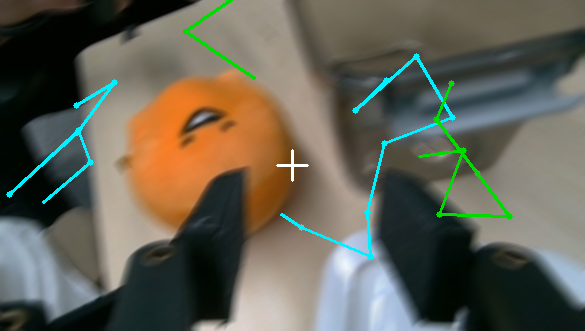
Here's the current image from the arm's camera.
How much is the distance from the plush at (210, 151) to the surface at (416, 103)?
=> About 11.9 cm.
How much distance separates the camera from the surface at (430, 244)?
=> About 7.2 cm.
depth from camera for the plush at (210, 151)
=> About 20.3 cm.
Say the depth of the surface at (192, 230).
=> About 6.9 cm.
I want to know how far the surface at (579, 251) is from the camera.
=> About 22.8 cm.
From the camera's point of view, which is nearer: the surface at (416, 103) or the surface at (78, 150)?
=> The surface at (416, 103).
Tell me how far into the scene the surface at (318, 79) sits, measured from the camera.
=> About 18.8 cm.
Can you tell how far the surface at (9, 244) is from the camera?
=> About 35.7 cm.
